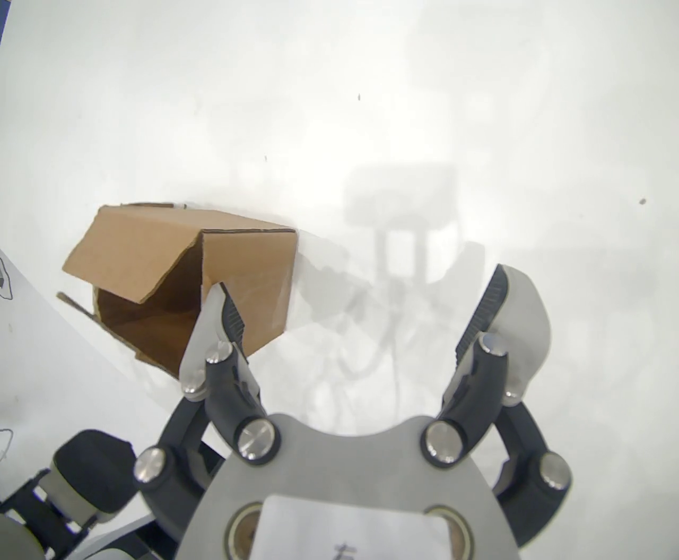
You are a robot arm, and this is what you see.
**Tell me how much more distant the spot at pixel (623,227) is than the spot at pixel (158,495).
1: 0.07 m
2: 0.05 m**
1

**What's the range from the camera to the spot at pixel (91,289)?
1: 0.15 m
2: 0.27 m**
2

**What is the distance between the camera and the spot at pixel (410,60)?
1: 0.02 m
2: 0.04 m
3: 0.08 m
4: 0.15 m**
4

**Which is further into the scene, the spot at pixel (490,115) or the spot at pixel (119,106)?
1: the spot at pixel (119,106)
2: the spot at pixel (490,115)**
1

